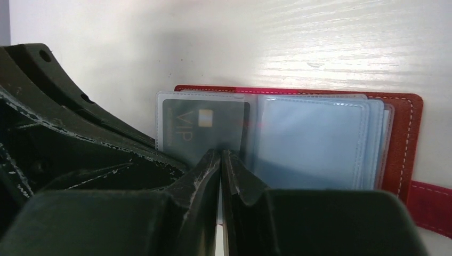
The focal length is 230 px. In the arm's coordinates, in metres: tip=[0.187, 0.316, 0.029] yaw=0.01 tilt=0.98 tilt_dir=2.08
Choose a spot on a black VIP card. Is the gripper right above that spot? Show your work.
Black VIP card: pixel (203, 122)
Spot straight below the gripper: (220, 155)
Error right in the image: about -0.010 m
Error up in the image: about 0.021 m
Image right, in the arm's axes = (cos(yaw), sin(yaw)) = (cos(0.01), sin(0.01)) = (1.000, 0.010)
Image up, in the arm's axes = (-sin(yaw), cos(yaw)) = (-0.010, 1.000)
Move = error right * image right + error up * image up = -0.010 * (1.000, 0.010) + 0.021 * (-0.010, 1.000) = (-0.010, 0.021) m
Target = tip + move = (0.187, 0.316) + (-0.010, 0.021) = (0.177, 0.337) m
Distance to move = sqrt((-0.010)^2 + 0.021^2) = 0.023 m
Lined up (within 0.02 m)? 0.023 >= 0.02, so no
